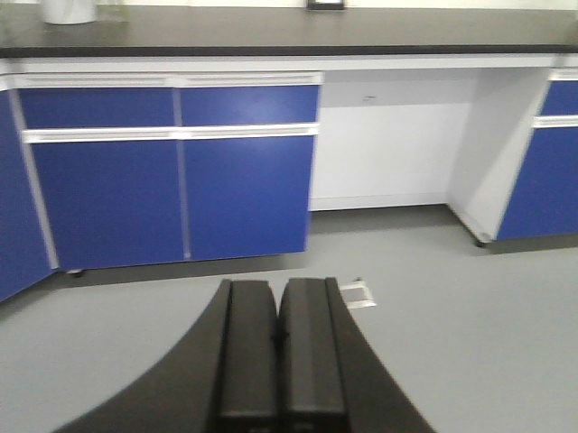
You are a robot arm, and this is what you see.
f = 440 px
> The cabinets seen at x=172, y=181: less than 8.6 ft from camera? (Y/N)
Y.
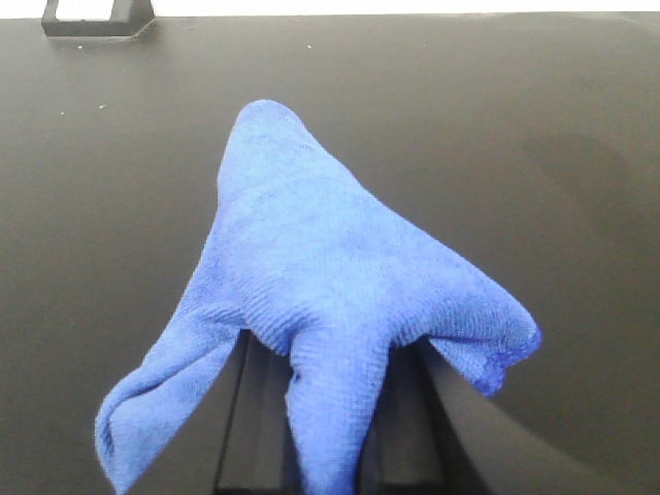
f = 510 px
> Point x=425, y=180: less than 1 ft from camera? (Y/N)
N.
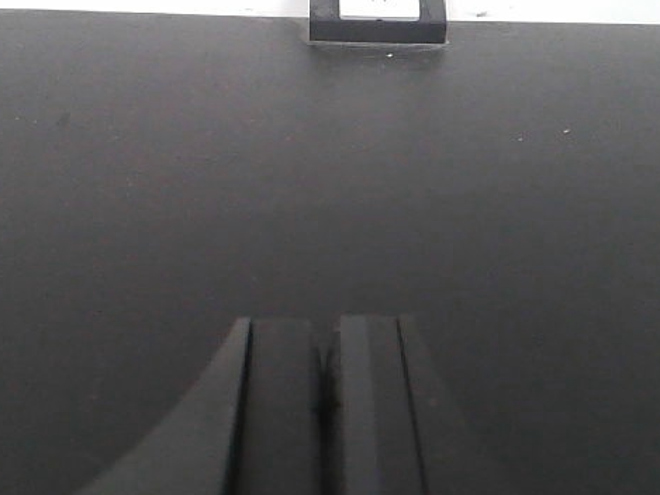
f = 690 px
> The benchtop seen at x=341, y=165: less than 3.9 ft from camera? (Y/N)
Y.
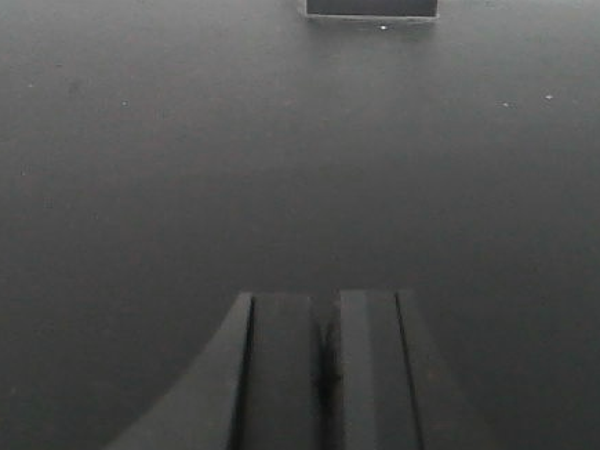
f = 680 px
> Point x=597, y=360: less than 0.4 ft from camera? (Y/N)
N.
